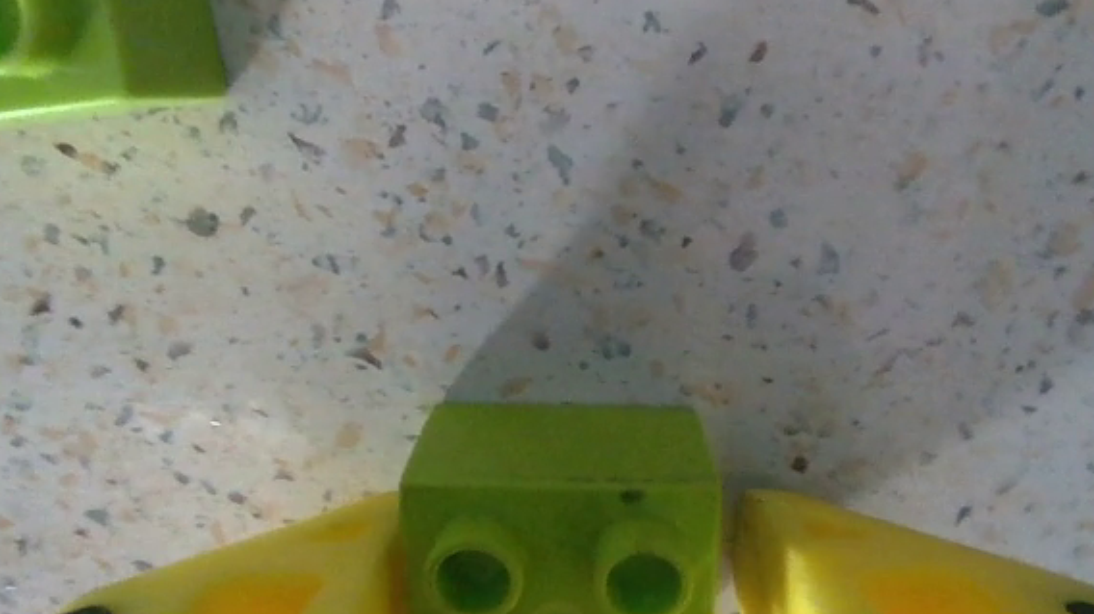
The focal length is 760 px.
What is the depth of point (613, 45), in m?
0.08
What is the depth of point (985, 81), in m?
0.08
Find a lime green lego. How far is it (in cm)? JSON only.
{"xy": [561, 522], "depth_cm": 7.3}
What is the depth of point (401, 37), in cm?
8.2
